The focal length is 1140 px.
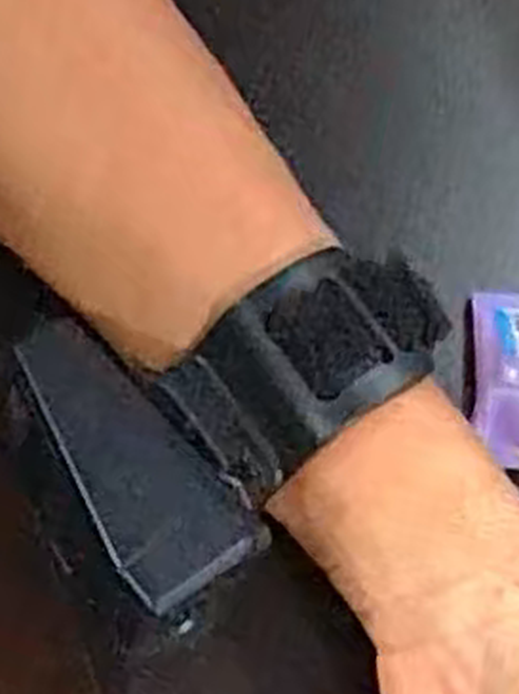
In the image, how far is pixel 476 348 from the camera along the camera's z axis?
11.65 inches

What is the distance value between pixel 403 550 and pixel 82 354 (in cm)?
8.0

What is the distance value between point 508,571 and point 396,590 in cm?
2.3

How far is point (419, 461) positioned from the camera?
0.235 m

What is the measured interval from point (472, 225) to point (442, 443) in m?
0.156

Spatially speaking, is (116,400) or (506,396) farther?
(506,396)

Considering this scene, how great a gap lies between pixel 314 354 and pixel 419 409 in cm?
2.5

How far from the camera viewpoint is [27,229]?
10.31 inches

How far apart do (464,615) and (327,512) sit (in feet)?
0.118

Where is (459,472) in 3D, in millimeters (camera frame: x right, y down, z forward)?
(41, 26, 235)

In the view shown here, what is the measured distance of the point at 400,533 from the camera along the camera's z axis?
232mm

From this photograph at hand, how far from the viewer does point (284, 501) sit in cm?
25.0

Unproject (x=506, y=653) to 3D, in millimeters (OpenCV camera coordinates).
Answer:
(47, 58, 217)

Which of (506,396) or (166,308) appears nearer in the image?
(166,308)

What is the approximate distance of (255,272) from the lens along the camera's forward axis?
0.796 feet

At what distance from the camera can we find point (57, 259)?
260mm

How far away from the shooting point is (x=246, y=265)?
0.794 feet

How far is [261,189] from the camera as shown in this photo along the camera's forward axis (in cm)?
24.8

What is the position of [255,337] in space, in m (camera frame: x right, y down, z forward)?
(-0.001, -0.002, 0.239)

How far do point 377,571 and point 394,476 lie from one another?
0.020 m
